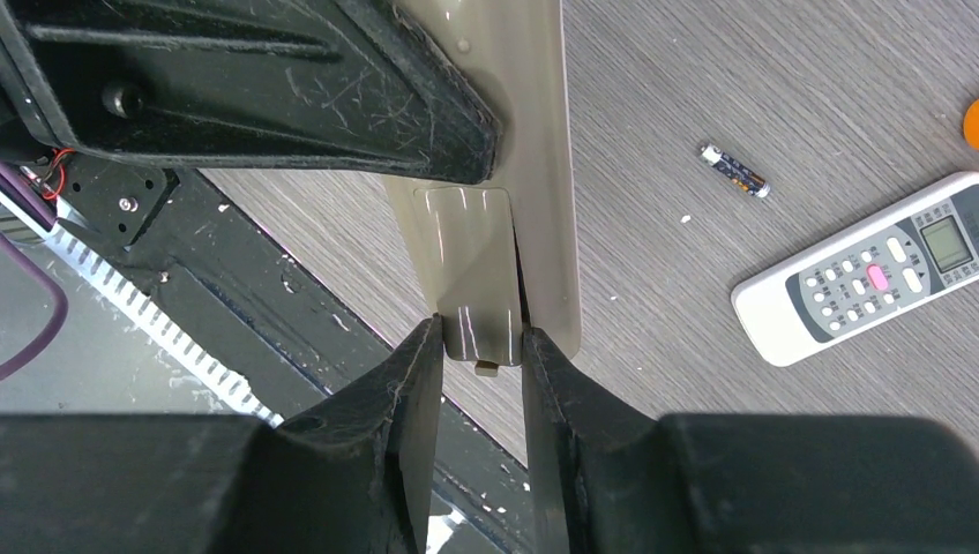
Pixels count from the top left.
For a vector drawn from the dark battery at (753, 184) to the display in image coordinates, does its horizontal component point right or left? -> Right
If the wrist camera were remounted upside down, on which side of the dark battery at (753, 184) would the gripper show up in its photos, left or right? -> Right
If this photo were cropped to just its right half, would most of the display survive the crop? -> Yes
